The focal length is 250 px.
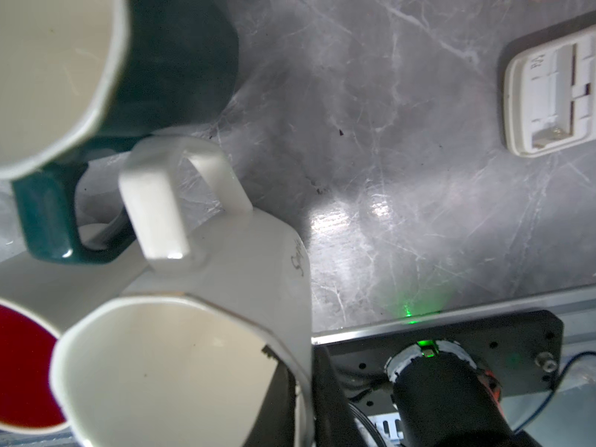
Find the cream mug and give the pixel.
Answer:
(167, 368)

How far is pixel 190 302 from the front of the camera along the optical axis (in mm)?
69

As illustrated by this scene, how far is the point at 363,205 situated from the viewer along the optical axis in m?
0.170

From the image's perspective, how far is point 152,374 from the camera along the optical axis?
0.106 metres

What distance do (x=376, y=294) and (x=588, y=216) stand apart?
149 millimetres

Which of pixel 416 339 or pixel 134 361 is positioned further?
pixel 416 339

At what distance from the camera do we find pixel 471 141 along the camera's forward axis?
0.152 m

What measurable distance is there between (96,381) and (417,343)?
0.642 ft

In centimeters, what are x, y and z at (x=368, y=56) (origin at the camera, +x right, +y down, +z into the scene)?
(4.1, -9.0, 13.9)

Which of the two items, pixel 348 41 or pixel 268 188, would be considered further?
pixel 268 188

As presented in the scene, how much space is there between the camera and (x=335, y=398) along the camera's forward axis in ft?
0.219

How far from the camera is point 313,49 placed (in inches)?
5.50

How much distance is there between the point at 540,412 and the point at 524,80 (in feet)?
0.826

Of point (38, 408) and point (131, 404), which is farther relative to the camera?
point (38, 408)

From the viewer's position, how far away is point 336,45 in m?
0.139

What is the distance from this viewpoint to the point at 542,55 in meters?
0.125

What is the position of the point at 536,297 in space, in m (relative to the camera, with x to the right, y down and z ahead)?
(0.181, 0.052, 0.188)

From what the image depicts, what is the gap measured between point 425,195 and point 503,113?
61mm
